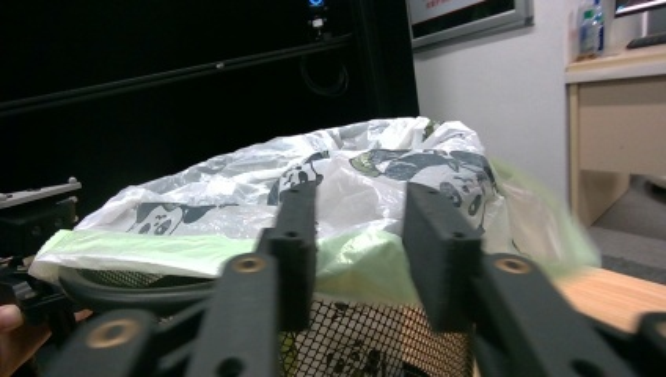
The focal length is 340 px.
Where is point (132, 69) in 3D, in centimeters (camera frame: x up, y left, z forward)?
(40.3, 67.0, 114.1)

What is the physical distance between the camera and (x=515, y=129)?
1483 millimetres

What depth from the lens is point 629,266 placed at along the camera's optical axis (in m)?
1.24

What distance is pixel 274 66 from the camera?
1437 mm

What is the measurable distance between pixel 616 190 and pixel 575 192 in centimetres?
41.9

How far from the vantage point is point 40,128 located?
40.95 inches

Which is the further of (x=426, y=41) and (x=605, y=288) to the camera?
(x=426, y=41)

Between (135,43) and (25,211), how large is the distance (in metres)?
1.09

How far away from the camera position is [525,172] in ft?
5.00

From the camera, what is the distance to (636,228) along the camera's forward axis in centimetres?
141.7

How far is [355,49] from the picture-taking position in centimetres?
158.0

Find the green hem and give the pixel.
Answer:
(354, 267)

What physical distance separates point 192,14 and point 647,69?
1.53 metres

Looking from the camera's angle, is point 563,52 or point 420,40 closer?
point 563,52

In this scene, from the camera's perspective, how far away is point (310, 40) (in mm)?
1494

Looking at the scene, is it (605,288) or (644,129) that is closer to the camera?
(605,288)

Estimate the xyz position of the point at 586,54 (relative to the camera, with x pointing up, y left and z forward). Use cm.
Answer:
(50.5, -95.3, 126.1)

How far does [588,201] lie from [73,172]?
198.9 centimetres
